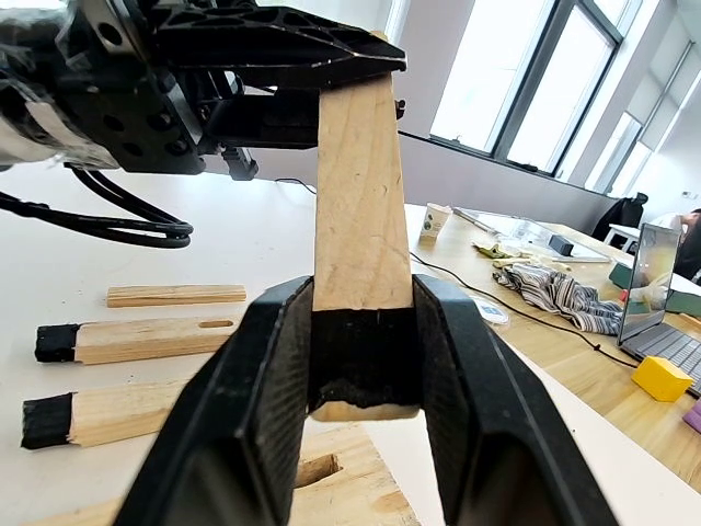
Taking depth into account, the spot at x=210, y=99 and the spot at x=141, y=333 are 226 millimetres apart.
The camera depth at the spot at x=360, y=187 is 113 millimetres.
Between the spot at x=98, y=176 and the spot at x=210, y=99, the one closer to the camera is the spot at x=210, y=99.
The range from the camera to the spot at x=320, y=351 is 89 millimetres.
Between the spot at x=141, y=333 and the spot at x=146, y=134, the one closer to the camera is the spot at x=146, y=134.
The distance of the spot at x=98, y=176 from the spot at x=360, y=187 is about 178 millimetres.
As far as I can tell, the spot at x=381, y=252 is 101 millimetres from the camera.
